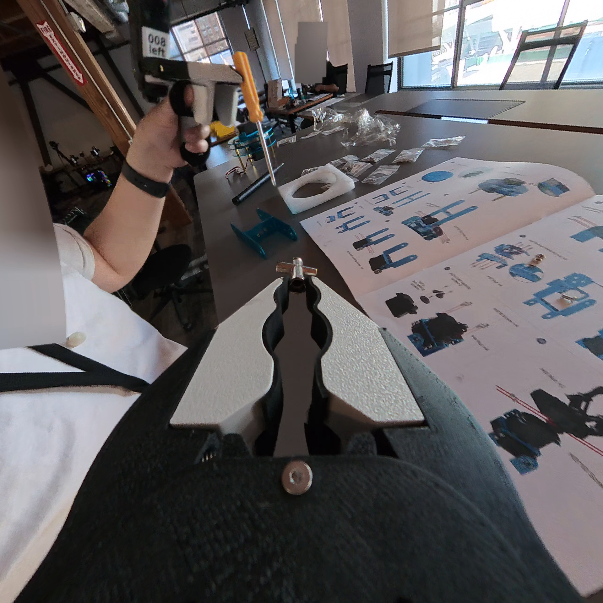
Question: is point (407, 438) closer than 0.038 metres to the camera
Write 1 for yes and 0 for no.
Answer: 0

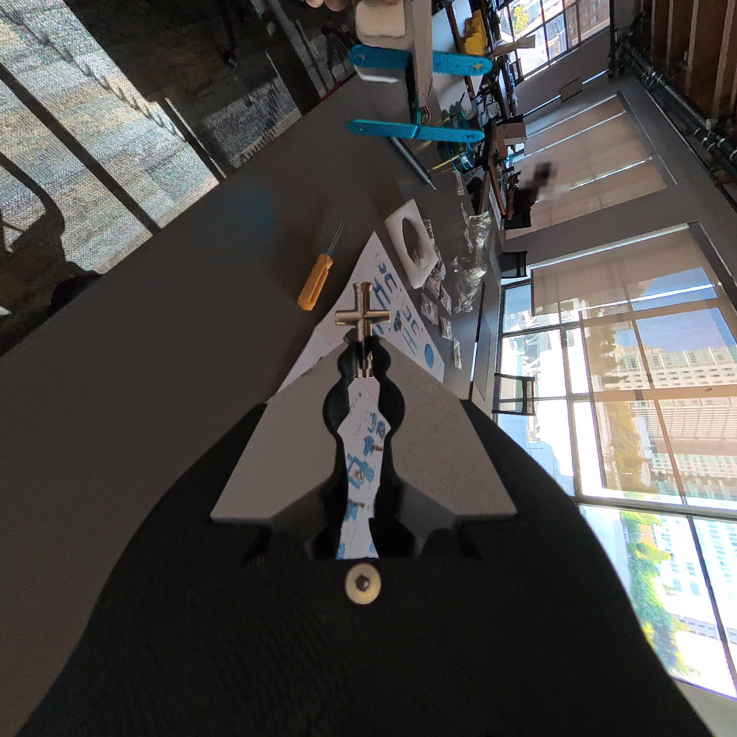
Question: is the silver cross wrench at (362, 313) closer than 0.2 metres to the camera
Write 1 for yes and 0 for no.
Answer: 1

